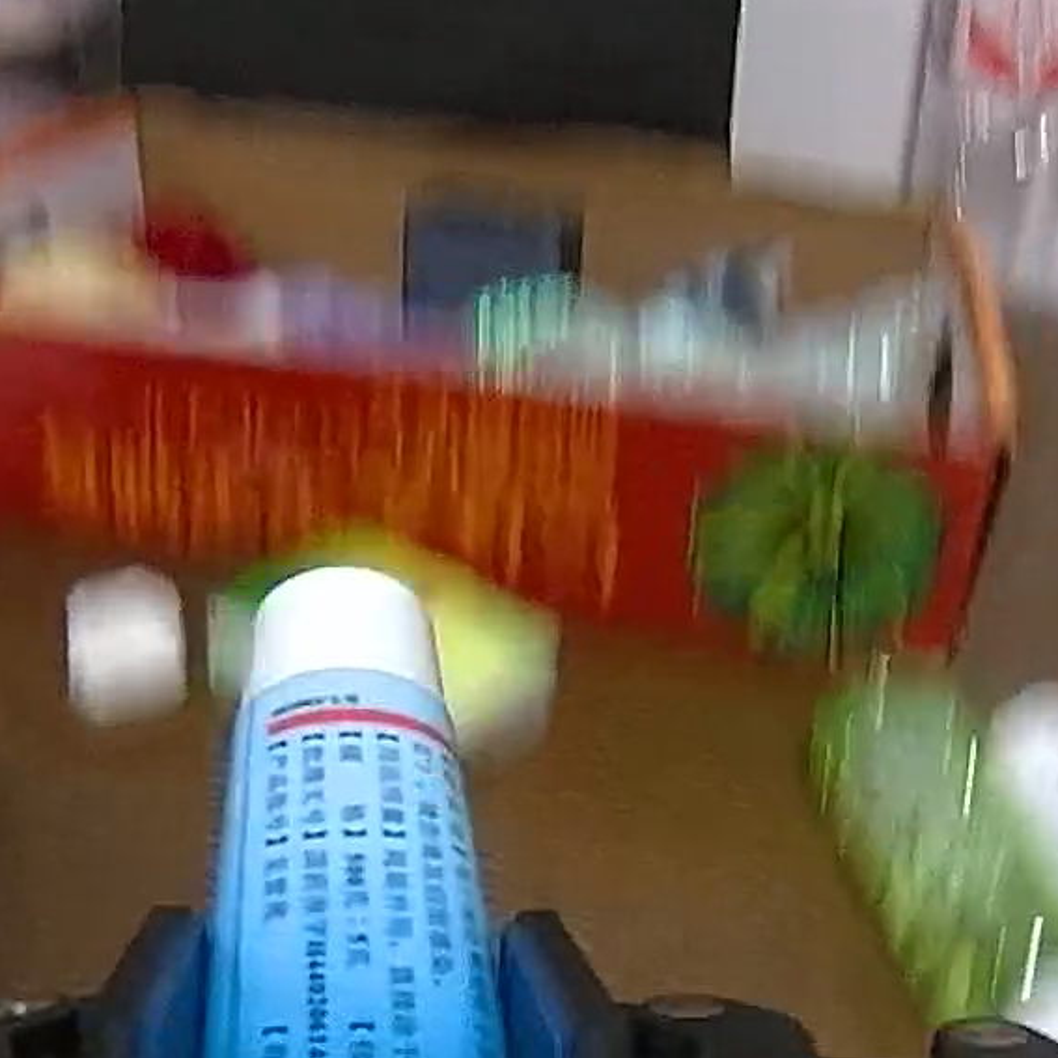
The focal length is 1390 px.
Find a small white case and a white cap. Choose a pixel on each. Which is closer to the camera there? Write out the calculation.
Small white case: at (122, 640), depth ≈ 31.9 cm
White cap: at (346, 629), depth ≈ 17.9 cm
Depths: 17.9 < 31.9
Answer: white cap
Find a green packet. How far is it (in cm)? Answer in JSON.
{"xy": [484, 650], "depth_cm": 30.2}
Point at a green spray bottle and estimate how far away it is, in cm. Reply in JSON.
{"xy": [969, 836], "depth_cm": 23.5}
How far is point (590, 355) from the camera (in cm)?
36.6
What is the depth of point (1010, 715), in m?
0.315
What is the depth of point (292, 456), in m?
0.335
